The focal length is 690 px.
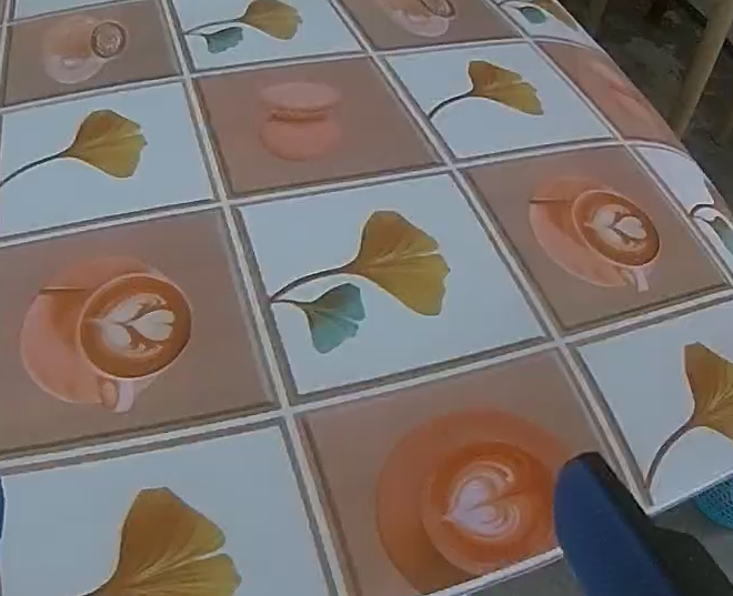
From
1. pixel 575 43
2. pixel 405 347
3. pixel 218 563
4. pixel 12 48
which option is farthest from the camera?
pixel 575 43

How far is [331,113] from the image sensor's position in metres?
0.310

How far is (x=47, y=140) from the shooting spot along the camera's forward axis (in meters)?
0.280

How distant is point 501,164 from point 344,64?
10.3 cm

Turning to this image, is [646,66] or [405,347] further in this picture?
[646,66]

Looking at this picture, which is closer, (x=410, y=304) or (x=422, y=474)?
(x=422, y=474)

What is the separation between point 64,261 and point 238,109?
4.52 inches

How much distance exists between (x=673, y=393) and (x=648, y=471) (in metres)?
0.035

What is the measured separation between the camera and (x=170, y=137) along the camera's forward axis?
28.9 centimetres

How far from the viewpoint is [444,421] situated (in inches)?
8.44

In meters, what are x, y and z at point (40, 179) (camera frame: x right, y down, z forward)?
(-0.138, -0.051, 0.265)

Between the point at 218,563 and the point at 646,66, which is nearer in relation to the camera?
the point at 218,563

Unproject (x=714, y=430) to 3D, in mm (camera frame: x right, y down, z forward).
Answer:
(127, 48, 221)

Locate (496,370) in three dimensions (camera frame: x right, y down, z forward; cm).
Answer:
(4.4, 2.4, 22.8)

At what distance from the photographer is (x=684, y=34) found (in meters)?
1.424

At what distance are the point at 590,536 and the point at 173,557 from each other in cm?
12.3

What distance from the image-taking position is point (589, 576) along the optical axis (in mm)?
95

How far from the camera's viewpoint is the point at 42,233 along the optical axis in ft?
0.805

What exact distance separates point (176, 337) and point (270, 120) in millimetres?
126

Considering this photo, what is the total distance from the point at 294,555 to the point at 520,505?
0.228 ft

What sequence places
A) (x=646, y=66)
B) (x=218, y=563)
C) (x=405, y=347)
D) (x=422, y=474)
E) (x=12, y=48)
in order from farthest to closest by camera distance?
(x=646, y=66), (x=12, y=48), (x=405, y=347), (x=422, y=474), (x=218, y=563)

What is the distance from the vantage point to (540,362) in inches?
9.15

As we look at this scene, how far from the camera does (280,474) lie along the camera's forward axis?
197mm
